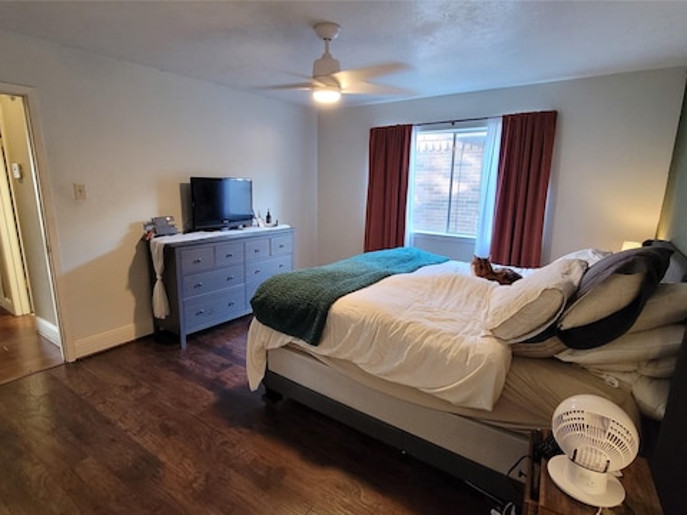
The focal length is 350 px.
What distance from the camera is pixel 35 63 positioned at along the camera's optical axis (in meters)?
2.35

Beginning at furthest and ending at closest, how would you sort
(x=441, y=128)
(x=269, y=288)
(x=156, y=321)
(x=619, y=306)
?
(x=441, y=128), (x=156, y=321), (x=269, y=288), (x=619, y=306)

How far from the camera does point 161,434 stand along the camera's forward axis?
199cm

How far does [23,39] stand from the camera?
2.28 metres

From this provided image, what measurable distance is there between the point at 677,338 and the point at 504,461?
81cm

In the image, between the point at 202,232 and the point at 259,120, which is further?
the point at 259,120

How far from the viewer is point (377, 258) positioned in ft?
9.93

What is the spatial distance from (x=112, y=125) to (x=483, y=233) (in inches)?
143

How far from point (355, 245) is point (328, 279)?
8.26 ft

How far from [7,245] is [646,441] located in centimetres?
509

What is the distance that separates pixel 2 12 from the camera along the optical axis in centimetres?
194

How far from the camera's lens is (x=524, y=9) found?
196 cm

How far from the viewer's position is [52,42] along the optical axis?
241 centimetres

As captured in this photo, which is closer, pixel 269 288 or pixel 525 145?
pixel 269 288

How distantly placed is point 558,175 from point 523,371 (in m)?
2.62

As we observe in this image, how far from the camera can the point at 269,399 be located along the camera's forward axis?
235cm

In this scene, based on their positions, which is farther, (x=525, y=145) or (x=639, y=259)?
(x=525, y=145)

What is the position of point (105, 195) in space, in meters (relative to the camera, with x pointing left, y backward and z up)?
(1.99, -2.84, 0.52)

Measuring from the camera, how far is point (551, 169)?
11.4 feet

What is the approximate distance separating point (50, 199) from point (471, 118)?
3860 mm

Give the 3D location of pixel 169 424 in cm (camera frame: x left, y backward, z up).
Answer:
(106, -208, -101)

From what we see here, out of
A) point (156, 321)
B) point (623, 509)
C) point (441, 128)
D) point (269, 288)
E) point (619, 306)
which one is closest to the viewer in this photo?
point (623, 509)

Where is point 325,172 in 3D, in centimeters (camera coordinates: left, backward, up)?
(26, -484, 116)
